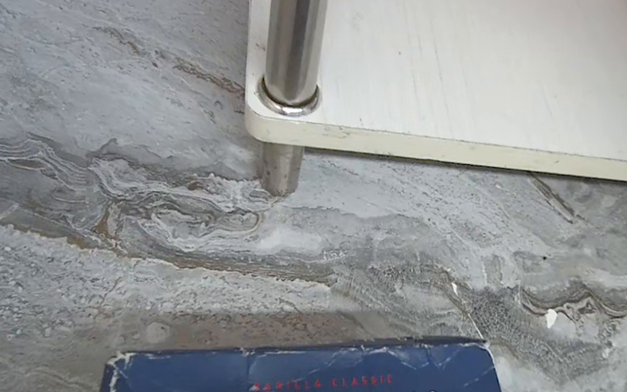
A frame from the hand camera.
Camera distance of the surface at 67,272? In mm, please.
279
Along the viewing direction, how far away is the surface at 73,168? In mm, please.
315
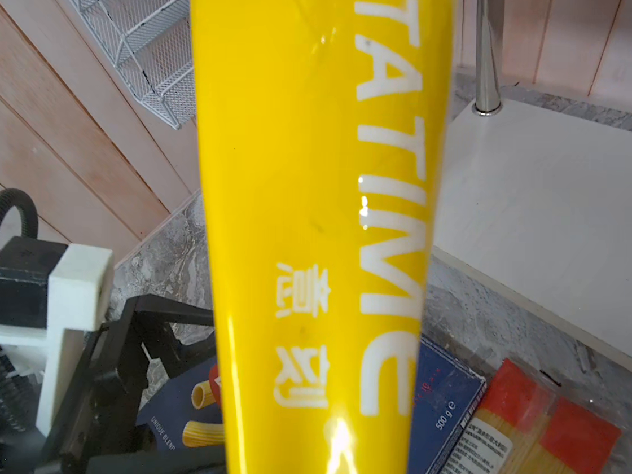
Camera distance of the surface at 109,153? In mm, please.
558
Along the viewing direction, how far away is the surface at 130,446? In mm, please.
225
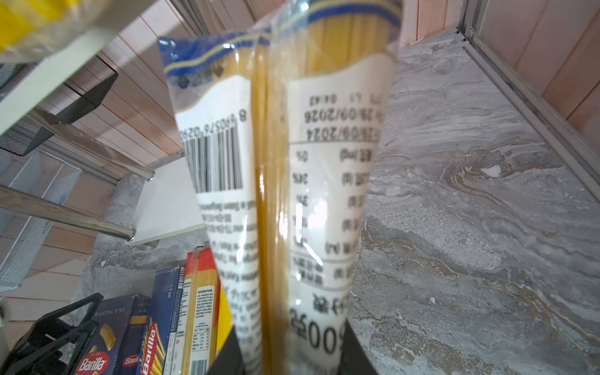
Camera distance of the surface at 60,345? In mm, please.
285
Along the viewing direction, how far away is the surface at 315,333? In mm, please.
55
